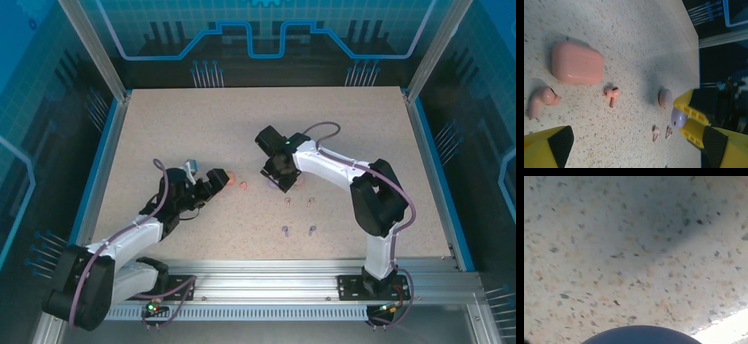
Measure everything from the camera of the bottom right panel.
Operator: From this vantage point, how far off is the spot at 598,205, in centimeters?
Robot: 14.1 centimeters.
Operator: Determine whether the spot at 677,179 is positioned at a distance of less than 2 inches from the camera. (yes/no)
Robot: No.
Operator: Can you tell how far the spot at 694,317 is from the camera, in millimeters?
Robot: 149 millimeters.
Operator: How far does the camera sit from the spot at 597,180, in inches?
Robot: 5.4 inches.
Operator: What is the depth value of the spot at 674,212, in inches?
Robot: 5.3 inches.
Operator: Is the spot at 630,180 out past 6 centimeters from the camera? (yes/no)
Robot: Yes.
